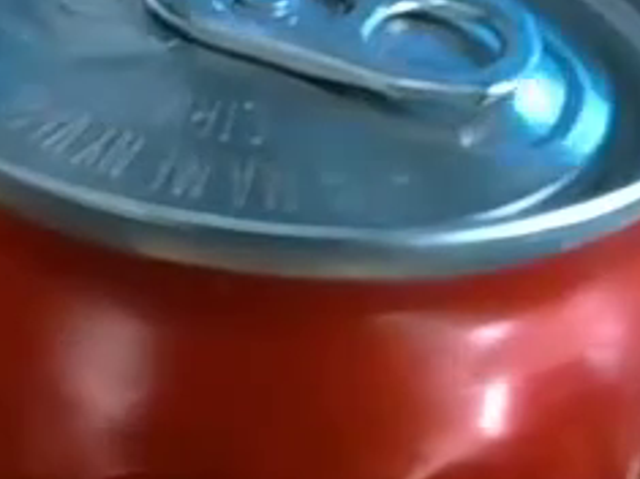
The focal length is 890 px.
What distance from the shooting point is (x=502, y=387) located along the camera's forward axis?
59 mm

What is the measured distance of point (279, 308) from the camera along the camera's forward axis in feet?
0.179

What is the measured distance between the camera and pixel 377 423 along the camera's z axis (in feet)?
0.182

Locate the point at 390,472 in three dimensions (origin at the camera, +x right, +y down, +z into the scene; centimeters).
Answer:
(0.4, 1.4, 5.6)

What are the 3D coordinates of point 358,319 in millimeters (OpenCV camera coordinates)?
(2, 5, 55)

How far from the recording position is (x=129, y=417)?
0.053m

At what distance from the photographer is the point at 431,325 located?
5.7 centimetres

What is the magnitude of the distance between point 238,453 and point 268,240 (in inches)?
0.51

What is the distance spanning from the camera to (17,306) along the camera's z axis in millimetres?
53

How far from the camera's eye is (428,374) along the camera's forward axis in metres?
0.057

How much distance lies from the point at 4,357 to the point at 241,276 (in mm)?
16

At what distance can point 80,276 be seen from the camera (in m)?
0.053

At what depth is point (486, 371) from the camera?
0.059 m

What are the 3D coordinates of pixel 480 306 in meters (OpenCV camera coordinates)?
(0.010, 0.004, 0.059)
